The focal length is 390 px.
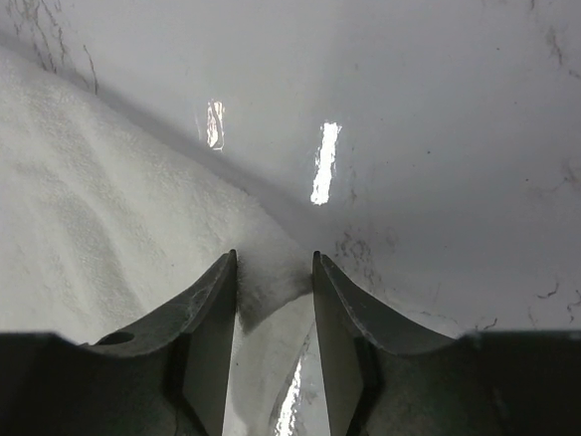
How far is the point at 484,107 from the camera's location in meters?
0.115

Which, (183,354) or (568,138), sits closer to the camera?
(183,354)

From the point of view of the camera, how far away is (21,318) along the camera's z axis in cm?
30.3

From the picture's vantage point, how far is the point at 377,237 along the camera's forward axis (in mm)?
144

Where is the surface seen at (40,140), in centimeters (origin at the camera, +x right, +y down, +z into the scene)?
(-13.8, -4.2, 20.8)

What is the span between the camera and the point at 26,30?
0.728ft

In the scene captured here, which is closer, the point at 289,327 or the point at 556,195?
the point at 556,195

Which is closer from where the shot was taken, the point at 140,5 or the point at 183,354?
the point at 183,354

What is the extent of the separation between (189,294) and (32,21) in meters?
0.213

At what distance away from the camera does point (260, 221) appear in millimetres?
156

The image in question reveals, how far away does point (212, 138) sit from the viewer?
17.1 cm

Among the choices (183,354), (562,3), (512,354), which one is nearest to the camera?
(512,354)

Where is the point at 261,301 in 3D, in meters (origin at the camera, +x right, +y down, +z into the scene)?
(-0.012, 0.032, 0.152)

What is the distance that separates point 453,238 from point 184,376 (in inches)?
3.83

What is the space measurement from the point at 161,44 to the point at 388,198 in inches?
4.80

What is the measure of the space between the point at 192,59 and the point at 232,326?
112mm

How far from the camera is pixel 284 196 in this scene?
0.525 feet

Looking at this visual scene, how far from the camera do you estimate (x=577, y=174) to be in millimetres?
108

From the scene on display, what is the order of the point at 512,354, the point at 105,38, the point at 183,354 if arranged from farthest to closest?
the point at 105,38 > the point at 183,354 > the point at 512,354

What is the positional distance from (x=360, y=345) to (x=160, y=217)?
13.4 cm

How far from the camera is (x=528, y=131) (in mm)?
111

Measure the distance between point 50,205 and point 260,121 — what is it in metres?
0.148

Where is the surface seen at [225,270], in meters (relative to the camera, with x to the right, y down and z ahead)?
(-0.021, 0.017, 0.127)
